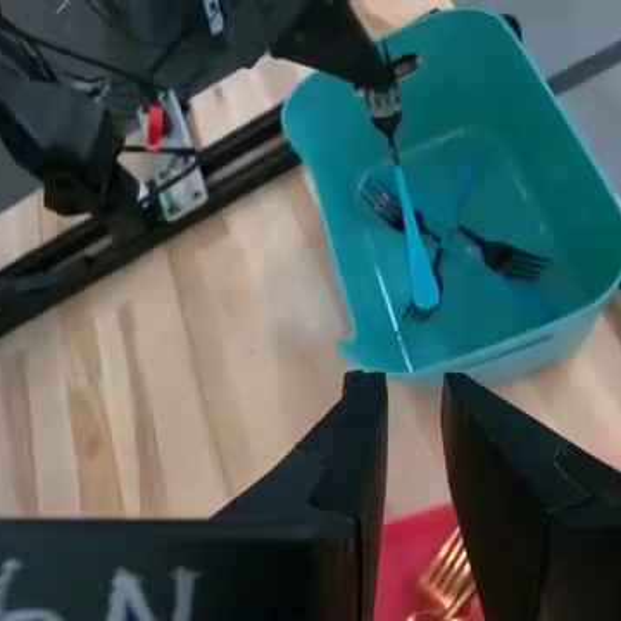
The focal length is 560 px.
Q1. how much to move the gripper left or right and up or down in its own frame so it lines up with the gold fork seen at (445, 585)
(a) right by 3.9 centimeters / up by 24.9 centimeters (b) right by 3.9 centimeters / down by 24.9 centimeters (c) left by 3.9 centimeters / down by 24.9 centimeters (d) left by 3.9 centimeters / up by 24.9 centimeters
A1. b

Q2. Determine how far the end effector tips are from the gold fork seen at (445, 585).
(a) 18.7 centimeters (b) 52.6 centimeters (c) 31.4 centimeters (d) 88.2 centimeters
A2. c

